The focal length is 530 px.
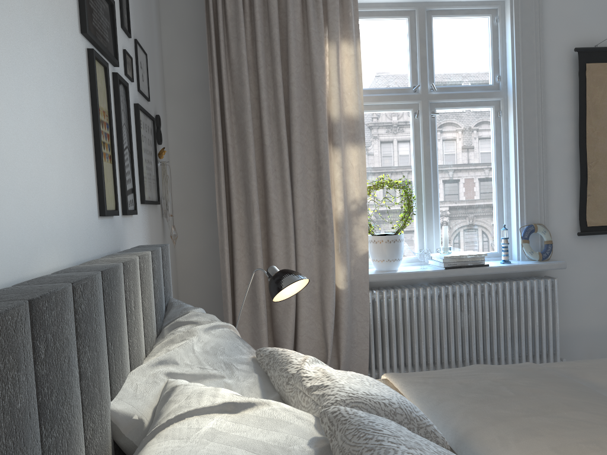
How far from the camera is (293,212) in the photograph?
2.84 m

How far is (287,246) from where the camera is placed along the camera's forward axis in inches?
112

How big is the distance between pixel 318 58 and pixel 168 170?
999 mm

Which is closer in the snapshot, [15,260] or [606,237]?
[15,260]

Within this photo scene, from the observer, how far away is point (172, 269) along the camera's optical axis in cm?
291

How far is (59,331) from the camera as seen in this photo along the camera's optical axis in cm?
80

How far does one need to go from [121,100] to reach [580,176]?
106 inches

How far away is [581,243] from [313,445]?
2.84 meters

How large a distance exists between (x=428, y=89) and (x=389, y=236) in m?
0.95

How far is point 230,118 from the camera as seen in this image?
2801 millimetres

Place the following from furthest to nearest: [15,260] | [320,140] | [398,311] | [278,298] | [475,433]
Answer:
1. [398,311]
2. [320,140]
3. [278,298]
4. [475,433]
5. [15,260]

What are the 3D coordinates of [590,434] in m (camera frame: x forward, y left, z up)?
(1.16, -0.63, -0.44)

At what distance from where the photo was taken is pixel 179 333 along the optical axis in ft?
4.79

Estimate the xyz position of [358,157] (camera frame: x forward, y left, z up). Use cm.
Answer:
(289, -30, 44)

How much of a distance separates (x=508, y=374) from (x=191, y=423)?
1.08 m

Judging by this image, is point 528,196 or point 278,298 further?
point 528,196

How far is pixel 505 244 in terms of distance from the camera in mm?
3117

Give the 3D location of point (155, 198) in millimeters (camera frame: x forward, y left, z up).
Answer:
(2479, 698, 181)

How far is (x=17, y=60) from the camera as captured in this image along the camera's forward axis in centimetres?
109

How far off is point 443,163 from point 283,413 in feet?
8.19

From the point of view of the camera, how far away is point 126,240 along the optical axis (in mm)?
1915

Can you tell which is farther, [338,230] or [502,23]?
[502,23]

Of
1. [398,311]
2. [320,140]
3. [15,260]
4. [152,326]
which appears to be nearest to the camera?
[15,260]
